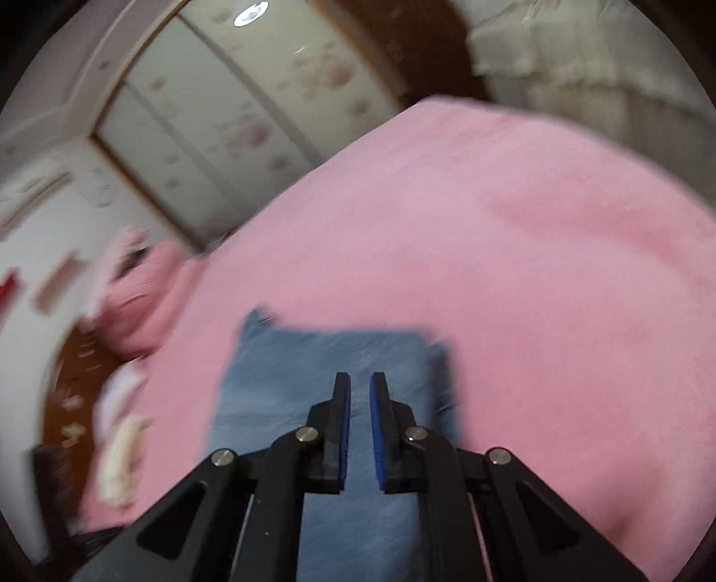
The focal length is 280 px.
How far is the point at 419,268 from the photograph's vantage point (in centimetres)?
33.9

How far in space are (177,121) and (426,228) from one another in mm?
2200

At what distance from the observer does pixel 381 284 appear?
0.365 metres

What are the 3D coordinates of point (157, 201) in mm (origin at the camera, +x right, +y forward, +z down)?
(-1769, 1798, -947)

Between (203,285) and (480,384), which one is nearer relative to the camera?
(480,384)

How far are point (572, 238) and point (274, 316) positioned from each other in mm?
475

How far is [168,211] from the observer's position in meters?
1.888

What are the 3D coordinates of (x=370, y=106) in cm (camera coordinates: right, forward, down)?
(7.4, 151.8, -139.2)

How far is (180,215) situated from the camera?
6.374ft

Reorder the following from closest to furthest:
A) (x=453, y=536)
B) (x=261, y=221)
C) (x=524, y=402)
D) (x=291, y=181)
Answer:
(x=453, y=536), (x=524, y=402), (x=261, y=221), (x=291, y=181)

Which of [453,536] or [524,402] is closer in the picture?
[453,536]

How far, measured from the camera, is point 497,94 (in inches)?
39.57

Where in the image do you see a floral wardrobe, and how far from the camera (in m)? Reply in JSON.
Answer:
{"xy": [233, 103], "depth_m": 1.375}

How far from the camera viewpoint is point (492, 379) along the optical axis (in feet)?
0.656

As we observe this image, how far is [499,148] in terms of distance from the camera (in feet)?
1.318

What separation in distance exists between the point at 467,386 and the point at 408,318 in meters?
0.110

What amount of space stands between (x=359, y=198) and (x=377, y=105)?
1.466 meters

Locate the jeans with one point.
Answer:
[313, 371]

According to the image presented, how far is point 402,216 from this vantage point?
44.5 centimetres
